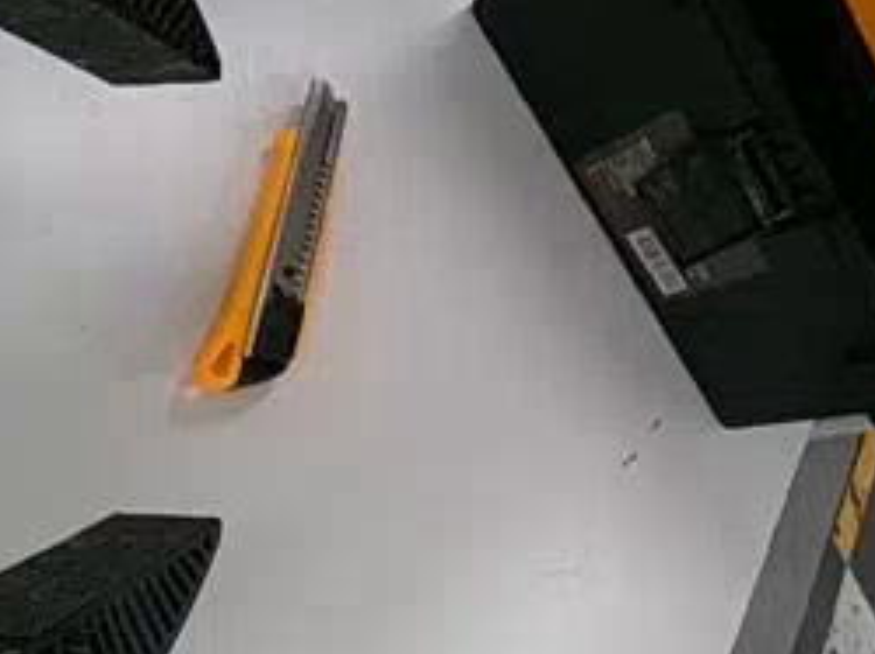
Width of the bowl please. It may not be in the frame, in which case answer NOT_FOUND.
NOT_FOUND
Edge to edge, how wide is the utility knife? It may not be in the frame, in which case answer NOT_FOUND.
29mm.
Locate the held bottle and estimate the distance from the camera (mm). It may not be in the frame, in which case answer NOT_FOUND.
NOT_FOUND
